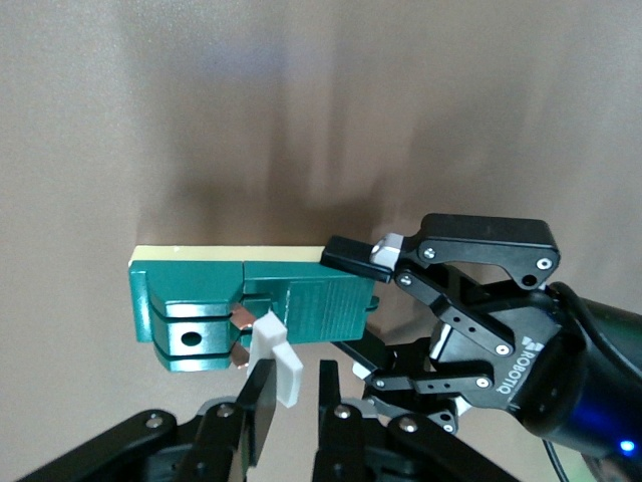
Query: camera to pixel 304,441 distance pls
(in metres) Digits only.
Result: 0.283
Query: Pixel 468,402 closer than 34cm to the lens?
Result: yes
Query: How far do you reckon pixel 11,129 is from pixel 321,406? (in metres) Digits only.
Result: 0.168
